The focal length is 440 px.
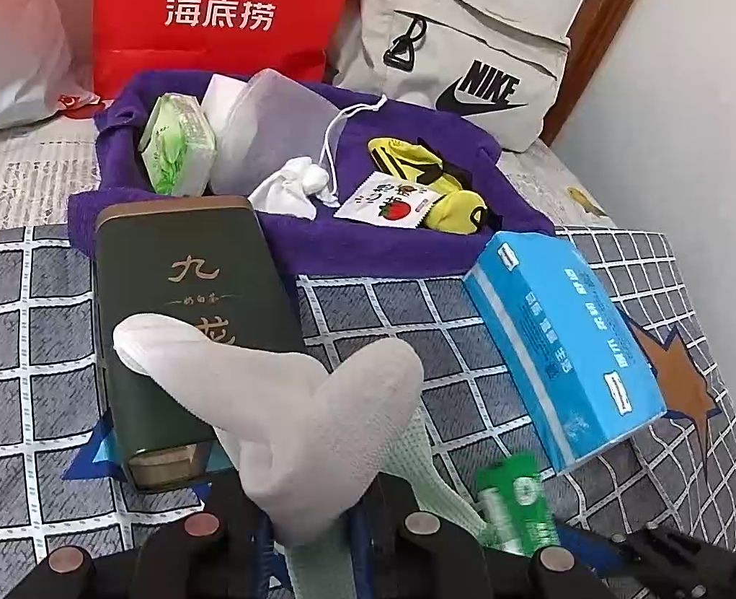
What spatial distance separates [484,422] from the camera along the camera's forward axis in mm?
255

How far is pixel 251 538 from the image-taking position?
0.225 ft

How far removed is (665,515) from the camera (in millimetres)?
245

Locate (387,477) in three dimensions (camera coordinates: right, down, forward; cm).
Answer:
(0.5, 3.8, 8.9)

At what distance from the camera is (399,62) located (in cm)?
40.3

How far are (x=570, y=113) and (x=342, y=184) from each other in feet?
2.016

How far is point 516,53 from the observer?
46.1 centimetres

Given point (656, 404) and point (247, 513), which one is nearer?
point (247, 513)

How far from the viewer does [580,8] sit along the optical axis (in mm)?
595

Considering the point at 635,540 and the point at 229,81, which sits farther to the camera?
the point at 229,81

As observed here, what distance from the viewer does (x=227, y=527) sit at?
7.0 centimetres

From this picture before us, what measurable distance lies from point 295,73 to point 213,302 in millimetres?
315

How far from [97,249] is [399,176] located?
24.2 centimetres

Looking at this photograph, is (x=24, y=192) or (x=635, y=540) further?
(x=24, y=192)

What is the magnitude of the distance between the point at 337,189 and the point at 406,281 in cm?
9.4

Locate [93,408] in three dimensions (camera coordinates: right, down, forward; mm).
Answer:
(-124, 49, 170)

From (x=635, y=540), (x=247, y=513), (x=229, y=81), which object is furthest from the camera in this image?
(x=229, y=81)

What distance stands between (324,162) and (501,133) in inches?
11.57

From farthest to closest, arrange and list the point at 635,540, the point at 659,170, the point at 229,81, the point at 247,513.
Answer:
the point at 659,170 > the point at 229,81 > the point at 635,540 > the point at 247,513

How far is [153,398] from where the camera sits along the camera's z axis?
5.22 inches

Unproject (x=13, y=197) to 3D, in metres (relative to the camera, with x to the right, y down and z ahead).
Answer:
(-0.242, -0.077, 0.229)

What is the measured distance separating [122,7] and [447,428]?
1.330 feet

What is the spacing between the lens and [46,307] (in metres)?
0.185
